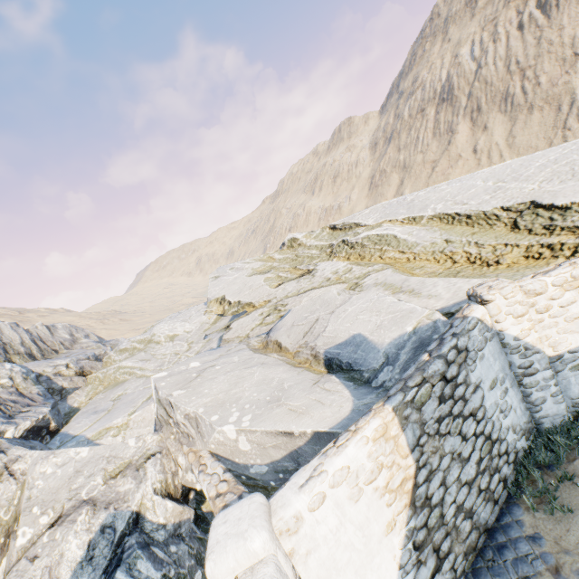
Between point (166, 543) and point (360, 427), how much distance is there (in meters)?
4.38

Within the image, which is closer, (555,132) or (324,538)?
(324,538)

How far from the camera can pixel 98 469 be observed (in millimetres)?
6105

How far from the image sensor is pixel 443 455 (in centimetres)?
458

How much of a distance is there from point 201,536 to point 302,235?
12.6 metres

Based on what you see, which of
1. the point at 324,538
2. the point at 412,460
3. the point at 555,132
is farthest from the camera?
the point at 555,132

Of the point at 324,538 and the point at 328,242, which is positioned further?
the point at 328,242

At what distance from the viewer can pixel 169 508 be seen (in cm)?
561

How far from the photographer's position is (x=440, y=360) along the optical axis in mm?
4836

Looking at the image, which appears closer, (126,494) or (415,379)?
(415,379)

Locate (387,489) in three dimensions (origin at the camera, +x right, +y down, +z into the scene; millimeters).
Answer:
(1356, 2767, 3998)

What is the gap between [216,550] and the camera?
300 centimetres

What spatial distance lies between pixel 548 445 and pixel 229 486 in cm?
599

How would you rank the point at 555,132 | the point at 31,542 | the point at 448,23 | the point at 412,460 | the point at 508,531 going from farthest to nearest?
the point at 448,23
the point at 555,132
the point at 31,542
the point at 508,531
the point at 412,460

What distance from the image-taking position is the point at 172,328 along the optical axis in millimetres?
14273

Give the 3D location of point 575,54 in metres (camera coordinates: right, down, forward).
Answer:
(30.92, -25.35, 31.27)

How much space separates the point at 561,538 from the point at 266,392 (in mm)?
5144

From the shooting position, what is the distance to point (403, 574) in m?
3.94

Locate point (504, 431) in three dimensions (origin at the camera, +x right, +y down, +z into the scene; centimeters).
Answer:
(402, 266, 541)

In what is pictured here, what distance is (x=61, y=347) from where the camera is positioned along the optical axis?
22.5 m

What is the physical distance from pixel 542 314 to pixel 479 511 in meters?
3.71

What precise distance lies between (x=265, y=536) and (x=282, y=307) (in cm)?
843

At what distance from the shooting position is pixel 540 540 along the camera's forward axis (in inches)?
174
